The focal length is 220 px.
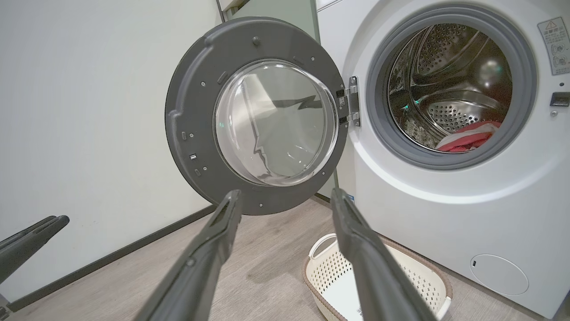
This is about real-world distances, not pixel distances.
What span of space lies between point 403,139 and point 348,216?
61.3 cm

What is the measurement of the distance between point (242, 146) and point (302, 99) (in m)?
0.175

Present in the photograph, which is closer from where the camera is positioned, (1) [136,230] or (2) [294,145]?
(2) [294,145]

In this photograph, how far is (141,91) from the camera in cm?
93.8

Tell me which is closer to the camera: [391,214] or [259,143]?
[259,143]

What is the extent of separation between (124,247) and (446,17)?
142.6 centimetres

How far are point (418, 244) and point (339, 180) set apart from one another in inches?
12.16

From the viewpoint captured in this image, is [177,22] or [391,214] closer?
[391,214]

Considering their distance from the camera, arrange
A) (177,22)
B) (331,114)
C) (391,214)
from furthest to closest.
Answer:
(177,22) → (391,214) → (331,114)

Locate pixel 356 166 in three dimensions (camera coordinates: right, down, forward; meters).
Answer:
(0.233, 0.025, 0.711)

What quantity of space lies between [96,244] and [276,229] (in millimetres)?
835

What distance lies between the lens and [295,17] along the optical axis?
2.130ft

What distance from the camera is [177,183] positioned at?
3.655 feet

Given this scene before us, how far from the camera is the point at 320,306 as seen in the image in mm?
518

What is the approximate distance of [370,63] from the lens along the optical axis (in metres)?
0.540

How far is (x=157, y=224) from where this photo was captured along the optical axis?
1098 mm

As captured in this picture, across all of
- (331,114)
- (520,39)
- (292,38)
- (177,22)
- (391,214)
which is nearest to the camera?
(520,39)

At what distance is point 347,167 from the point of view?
746 millimetres

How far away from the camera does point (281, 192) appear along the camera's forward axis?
1.907 ft

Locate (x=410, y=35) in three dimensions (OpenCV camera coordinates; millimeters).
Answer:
(270, -265, 459)

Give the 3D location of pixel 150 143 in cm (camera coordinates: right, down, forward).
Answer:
(-63.0, -7.2, 100.3)

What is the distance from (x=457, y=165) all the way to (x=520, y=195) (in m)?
0.118

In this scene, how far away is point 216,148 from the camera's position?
468 mm
